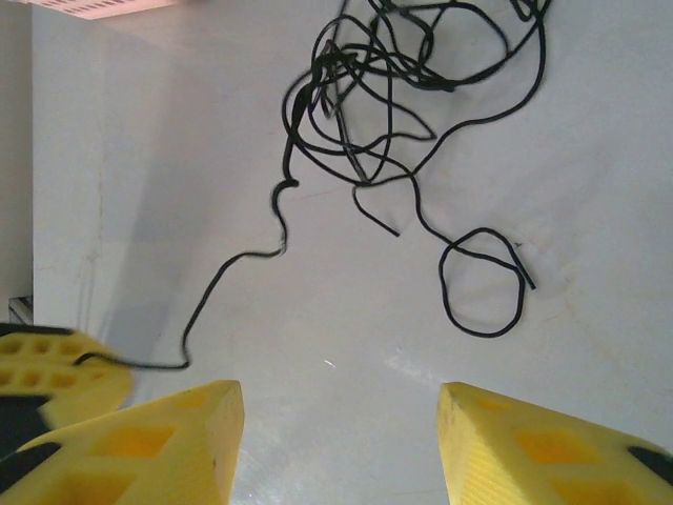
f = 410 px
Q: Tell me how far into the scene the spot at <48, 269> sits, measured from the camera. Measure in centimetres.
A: 49.0 cm
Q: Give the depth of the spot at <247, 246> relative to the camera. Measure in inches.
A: 9.9 in
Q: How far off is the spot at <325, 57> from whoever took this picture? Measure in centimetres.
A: 20.2 cm
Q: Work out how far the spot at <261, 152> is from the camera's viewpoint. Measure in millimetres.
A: 238 mm
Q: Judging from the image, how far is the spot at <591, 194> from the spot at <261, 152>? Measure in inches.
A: 6.6 in
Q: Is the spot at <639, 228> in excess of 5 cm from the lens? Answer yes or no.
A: yes
